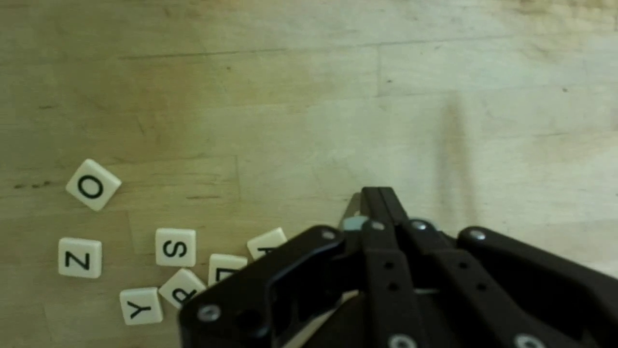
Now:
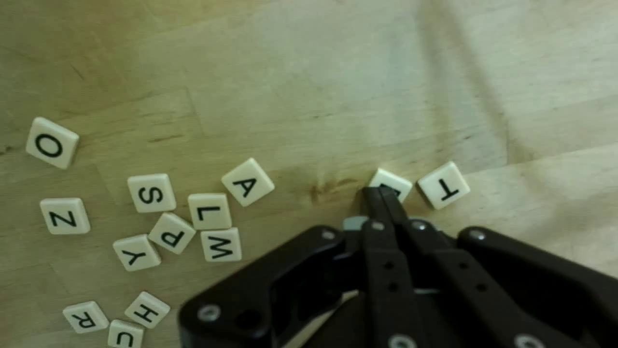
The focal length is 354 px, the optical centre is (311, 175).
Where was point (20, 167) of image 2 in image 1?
[51, 203]
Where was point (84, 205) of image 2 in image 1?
[103, 249]
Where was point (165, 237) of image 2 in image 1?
[176, 293]
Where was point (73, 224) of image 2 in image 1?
[86, 267]
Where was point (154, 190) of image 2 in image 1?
[180, 245]
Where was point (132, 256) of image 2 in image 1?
[136, 309]
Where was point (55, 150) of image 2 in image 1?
[95, 192]
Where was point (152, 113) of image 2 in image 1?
[198, 173]
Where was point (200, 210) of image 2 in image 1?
[218, 270]
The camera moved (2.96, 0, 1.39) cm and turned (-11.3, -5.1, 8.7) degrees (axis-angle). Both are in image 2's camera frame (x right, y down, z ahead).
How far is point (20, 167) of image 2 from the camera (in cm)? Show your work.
In image 1: (51, 203)
Lens distortion: small
With the camera's turn undone = (51, 203) rotated by (11.3, 5.1, -8.7) degrees = (100, 168)
Parallax in x = 100 − 20 = 80 px
Pixels from centre = 100 − 311 = -211 px
Depth = (focal length × move right − pixels from centre × move ahead) / parallax = (354 × 2.96 − (-211) × 1.39) / 80 = (1047.84 − (-293.29)) / 80 = 1341.13 / 80 = 16.8 cm
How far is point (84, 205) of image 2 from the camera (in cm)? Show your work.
In image 1: (103, 249)
Lens distortion: small
With the camera's turn undone = (103, 249) rotated by (11.3, 5.1, -8.7) degrees = (156, 203)
Parallax in x = 156 − 84 = 72 px
Pixels from centre = 156 − 311 = -155 px
Depth = (focal length × move right − pixels from centre × move ahead) / parallax = (354 × 2.96 − (-155) × 1.39) / 72 = (1047.84 − (-215.45)) / 72 = 1263.29 / 72 = 17.5 cm
